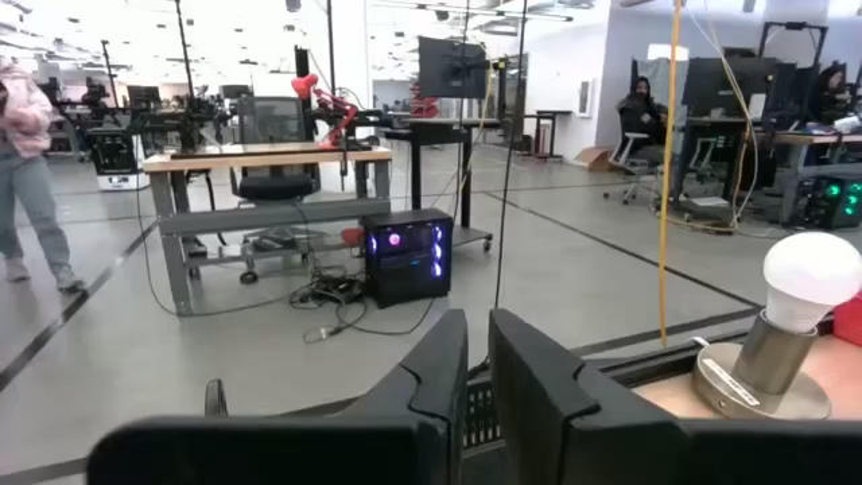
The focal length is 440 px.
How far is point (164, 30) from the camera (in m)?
4.447
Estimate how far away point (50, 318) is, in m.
2.247
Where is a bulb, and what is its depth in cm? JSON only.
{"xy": [812, 263], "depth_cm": 31.3}
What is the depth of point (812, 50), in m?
4.351
